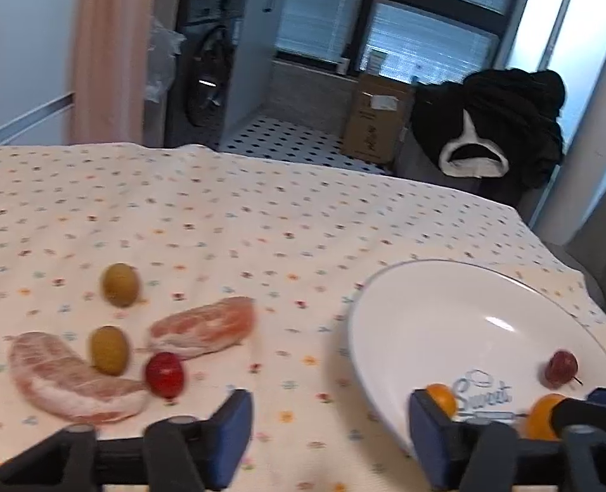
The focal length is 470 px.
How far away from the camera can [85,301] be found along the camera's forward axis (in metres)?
0.286

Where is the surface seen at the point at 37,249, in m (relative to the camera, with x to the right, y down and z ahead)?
(-0.199, -0.001, 0.314)

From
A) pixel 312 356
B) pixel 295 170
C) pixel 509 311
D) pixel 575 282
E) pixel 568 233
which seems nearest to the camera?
pixel 312 356

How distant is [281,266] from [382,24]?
2583mm

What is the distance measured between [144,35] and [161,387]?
115.7cm

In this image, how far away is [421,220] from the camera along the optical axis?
47.9 cm

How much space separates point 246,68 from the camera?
2.270 m

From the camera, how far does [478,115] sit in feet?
3.706

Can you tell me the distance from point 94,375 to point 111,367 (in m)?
0.011

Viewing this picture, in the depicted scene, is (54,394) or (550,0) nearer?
(54,394)

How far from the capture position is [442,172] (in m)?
1.183

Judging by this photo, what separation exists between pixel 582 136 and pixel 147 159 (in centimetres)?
117.6

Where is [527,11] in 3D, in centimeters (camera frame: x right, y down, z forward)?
(112.4, -124.9, 202.8)

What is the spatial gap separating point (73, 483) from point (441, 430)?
8.1 centimetres

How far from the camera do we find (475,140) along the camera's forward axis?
1.138 m

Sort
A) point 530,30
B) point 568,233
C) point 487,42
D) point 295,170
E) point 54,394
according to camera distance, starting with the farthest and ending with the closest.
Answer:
point 487,42, point 530,30, point 568,233, point 295,170, point 54,394

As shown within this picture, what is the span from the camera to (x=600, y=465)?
0.073 metres

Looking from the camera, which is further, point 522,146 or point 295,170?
point 522,146

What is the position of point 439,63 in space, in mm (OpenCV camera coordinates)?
(787, -1095, 2571)

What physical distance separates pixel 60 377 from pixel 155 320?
0.083 meters

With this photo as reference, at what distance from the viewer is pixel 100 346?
0.782 ft

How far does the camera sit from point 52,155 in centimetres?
44.5

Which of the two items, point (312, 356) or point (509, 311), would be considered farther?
point (509, 311)
